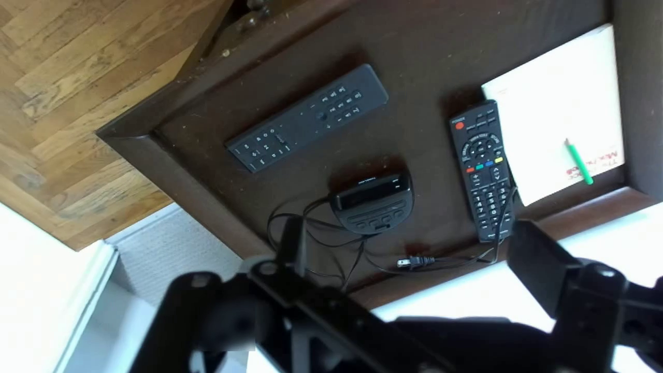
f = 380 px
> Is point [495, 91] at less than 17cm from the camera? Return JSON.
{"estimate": false}
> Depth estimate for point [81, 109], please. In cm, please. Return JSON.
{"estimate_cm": 110}
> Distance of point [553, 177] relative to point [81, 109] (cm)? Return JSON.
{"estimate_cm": 120}
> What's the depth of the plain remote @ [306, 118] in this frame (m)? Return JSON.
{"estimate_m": 0.38}
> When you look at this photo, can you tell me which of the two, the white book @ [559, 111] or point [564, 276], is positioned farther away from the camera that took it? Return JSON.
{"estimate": "white book @ [559, 111]"}
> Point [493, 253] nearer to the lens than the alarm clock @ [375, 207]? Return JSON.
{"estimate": false}
